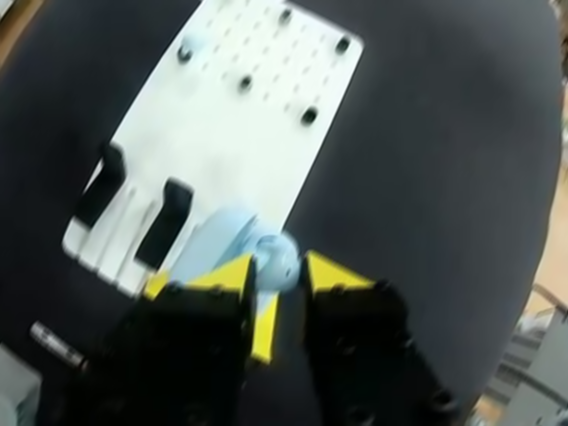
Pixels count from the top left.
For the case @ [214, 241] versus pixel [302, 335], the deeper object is pixel [302, 335].
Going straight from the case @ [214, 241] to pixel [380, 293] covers 6.0 centimeters.
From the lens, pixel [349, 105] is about 27.1 centimeters away.
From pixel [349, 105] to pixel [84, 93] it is 24.5 centimeters.
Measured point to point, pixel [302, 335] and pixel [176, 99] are 22.6 centimeters apart.
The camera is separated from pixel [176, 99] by 24.4 centimeters.
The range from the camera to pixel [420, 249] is 28.2 centimeters.
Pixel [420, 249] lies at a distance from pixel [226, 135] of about 20.2 centimeters.
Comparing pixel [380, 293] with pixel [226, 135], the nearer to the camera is pixel [380, 293].
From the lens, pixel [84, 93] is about 23.5 centimeters away.
